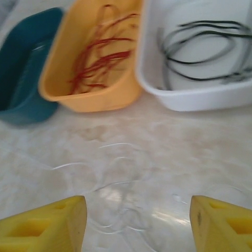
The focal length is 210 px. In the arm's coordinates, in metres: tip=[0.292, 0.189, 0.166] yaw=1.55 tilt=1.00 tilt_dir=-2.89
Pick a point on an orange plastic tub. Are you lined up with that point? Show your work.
Orange plastic tub: pixel (95, 97)
Going straight down, the gripper lands at: (194, 224)
Gap right in the image ≈ -0.098 m
Gap up in the image ≈ 0.152 m
Image right, in the arm's axes = (cos(yaw), sin(yaw)) = (cos(1.55), sin(1.55)) = (0.021, 1.000)
Image up, in the arm's axes = (-sin(yaw), cos(yaw)) = (-1.000, 0.021)
Move = gap right × image right + gap up × image up = -0.098 × (0.021, 1.000) + 0.152 × (-1.000, 0.021) = (-0.154, -0.095) m
New position = tip + move = (0.292, 0.189) + (-0.154, -0.095) = (0.138, 0.094) m
Distance to move = √((-0.154)² + (-0.095)²) = 0.181 m
Lined up (within 0.02 m)? 0.181 ≥ 0.02, so no
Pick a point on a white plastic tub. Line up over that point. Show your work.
White plastic tub: pixel (216, 97)
Going straight down, the gripper lands at: (194, 224)
Gap right in the image ≈ 0.047 m
Gap up in the image ≈ 0.118 m
Image right, in the arm's axes = (cos(yaw), sin(yaw)) = (cos(1.55), sin(1.55)) = (0.021, 1.000)
Image up, in the arm's axes = (-sin(yaw), cos(yaw)) = (-1.000, 0.021)
Move = gap right × image right + gap up × image up = 0.047 × (0.021, 1.000) + 0.118 × (-1.000, 0.021) = (-0.117, 0.049) m
New position = tip + move = (0.292, 0.189) + (-0.117, 0.049) = (0.175, 0.238) m
Distance to move = √((-0.117)² + 0.049²) = 0.127 m
Lined up already (within 0.02 m)? 0.127 ≥ 0.02, so no
